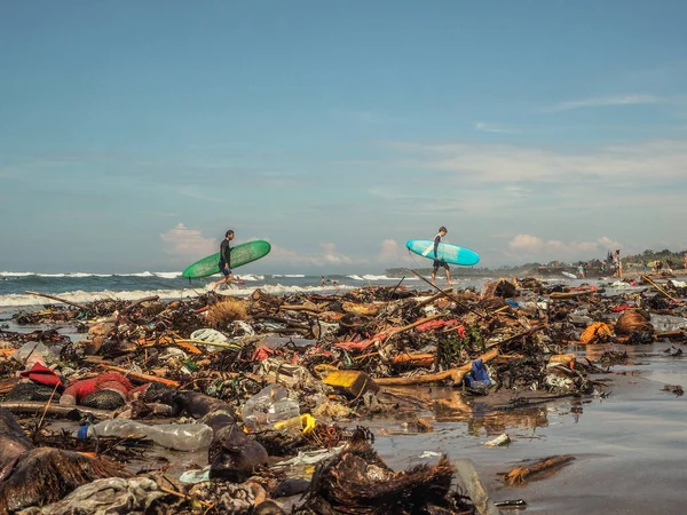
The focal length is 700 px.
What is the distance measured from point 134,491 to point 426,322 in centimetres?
589

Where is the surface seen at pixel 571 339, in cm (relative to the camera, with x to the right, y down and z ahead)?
(365, 131, 1112)

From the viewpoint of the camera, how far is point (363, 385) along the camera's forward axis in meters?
6.68

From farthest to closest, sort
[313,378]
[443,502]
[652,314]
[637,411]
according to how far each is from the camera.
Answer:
[652,314], [313,378], [637,411], [443,502]

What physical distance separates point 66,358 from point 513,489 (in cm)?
698

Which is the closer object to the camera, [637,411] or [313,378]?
[637,411]

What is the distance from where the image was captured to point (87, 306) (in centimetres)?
1794

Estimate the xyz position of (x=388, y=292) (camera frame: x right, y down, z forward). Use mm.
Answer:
(1166, 901, 17969)

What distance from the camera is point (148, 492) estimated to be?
334 cm

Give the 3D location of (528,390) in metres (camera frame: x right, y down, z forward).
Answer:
(1.90, 1.37, 7.17)

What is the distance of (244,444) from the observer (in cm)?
415

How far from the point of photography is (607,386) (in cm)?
725

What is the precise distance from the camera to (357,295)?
17.5m

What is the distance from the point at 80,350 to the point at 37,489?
716 cm

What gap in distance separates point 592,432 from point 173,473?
9.92 ft

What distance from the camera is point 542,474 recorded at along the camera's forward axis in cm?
403

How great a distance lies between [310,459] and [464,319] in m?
5.77

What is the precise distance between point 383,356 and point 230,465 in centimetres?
415

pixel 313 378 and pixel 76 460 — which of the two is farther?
pixel 313 378

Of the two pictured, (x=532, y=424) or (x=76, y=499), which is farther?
(x=532, y=424)

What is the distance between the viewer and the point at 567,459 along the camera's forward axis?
4332 mm

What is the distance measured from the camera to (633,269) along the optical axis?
44906 mm

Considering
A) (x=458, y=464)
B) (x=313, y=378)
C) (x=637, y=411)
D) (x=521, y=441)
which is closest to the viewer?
(x=458, y=464)
